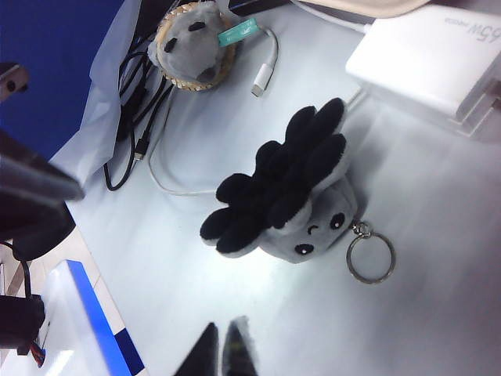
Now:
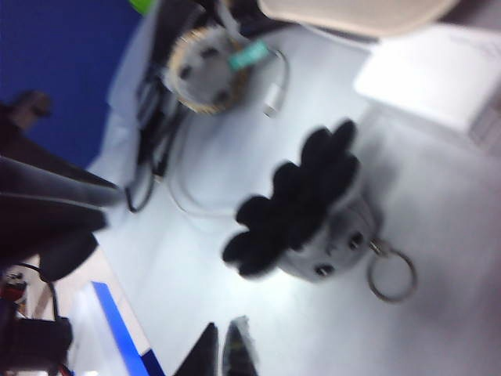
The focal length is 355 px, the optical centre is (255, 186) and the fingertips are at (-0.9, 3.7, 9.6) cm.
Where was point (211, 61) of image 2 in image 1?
[198, 35]
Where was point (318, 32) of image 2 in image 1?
[311, 11]
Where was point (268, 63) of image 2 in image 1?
[258, 42]
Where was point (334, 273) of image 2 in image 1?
[315, 253]
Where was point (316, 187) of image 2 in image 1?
[299, 164]
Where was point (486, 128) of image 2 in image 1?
[473, 111]
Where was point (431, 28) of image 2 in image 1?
[427, 9]
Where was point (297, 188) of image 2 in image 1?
[279, 166]
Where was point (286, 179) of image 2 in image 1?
[268, 157]
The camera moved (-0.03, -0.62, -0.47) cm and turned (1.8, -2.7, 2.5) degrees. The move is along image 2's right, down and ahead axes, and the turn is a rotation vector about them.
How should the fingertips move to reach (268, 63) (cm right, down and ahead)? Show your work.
In image 1: (258, 42)
Lens distortion: small
Without the rotation = (258, 42) rotated by (-1.8, 2.7, -2.5) degrees = (269, 54)
Disparity in y = 54 − 63 = -9 px, too small to triangulate
Depth by eye ≈ 31.6 cm
Right of the camera = (x − centre x) × depth / focal length = (268 − 255) × 31.6 / 355 = 1.2 cm
Down from the camera = (y − centre y) × depth / focal length = (63 − 186) × 31.6 / 355 = -10.9 cm
From the fingertips = (right, down, depth) − fingertips = (1.2, -10.9, 31.6) − (-0.9, 3.7, 9.6) = (2.1, -14.6, 22.0) cm
Would the fingertips close on that exact spot? no
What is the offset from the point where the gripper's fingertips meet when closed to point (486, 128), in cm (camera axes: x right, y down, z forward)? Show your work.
In image 1: (473, 111)
Lens distortion: small
Without the rotation = (473, 111) rotated by (-1.8, 2.7, -2.5) degrees = (492, 110)
Disparity in y = 110 − 128 = -18 px
Pixels from centre = 110 − 186 = -76 px
Depth = (focal length × move down − pixels from centre × move ahead) / disparity = (355 × (-0.62) − (-76) × (-0.47)) / (-18) = (-220.1 − 35.72) / (-18) = -255.82 / (-18) = 14.2 cm
Right of the camera = (x − centre x) × depth / focal length = (486 − 255) × 14.2 / 355 = 9.2 cm
Down from the camera = (y − centre y) × depth / focal length = (128 − 186) × 14.2 / 355 = -2.3 cm
From the fingertips = (right, down, depth) − fingertips = (9.2, -2.3, 14.2) − (-0.9, 3.7, 9.6) = (10.1, -6.0, 4.6) cm
Would the fingertips close on that exact spot? no
